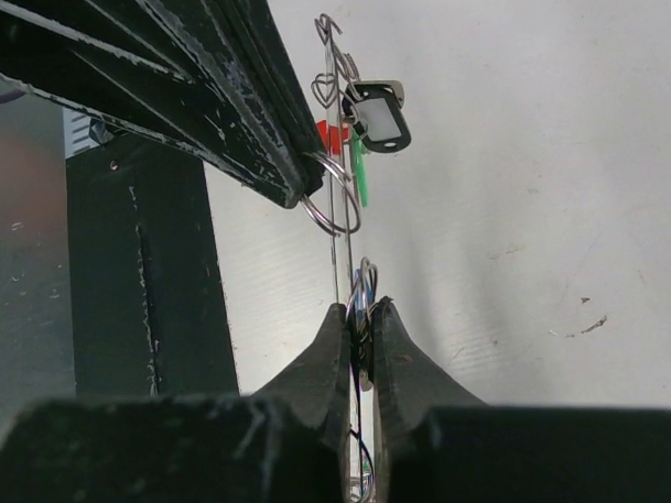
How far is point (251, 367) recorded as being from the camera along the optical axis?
0.329 meters

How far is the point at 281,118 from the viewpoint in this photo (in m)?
0.107

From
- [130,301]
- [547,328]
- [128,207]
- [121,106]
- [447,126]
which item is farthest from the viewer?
[128,207]

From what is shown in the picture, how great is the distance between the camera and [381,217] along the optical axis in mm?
331

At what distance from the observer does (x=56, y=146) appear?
43.7 cm

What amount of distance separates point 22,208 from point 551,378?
0.442 metres

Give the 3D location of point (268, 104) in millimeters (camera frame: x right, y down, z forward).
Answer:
(-14, -32, 104)

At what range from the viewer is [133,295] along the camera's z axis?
14.61 inches

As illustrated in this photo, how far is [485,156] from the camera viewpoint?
32.1cm

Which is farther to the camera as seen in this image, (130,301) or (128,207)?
(128,207)

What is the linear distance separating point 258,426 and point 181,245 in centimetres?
35.8

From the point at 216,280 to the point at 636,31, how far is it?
34.5 cm

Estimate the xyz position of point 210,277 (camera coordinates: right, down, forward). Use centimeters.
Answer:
(-9.1, 2.0, 35.7)

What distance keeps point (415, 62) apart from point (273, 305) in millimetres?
210

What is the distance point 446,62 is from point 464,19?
3.9 cm

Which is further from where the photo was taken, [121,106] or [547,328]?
[547,328]

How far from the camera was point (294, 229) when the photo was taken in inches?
13.67

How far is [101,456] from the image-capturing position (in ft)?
0.104

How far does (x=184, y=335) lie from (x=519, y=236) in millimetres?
243

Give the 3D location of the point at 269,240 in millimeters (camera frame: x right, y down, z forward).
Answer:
(-48, -8, 351)

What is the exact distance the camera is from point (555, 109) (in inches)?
12.45

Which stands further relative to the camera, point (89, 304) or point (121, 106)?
point (89, 304)

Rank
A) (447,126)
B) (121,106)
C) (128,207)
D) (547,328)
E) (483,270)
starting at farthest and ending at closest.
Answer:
(128,207), (447,126), (483,270), (547,328), (121,106)
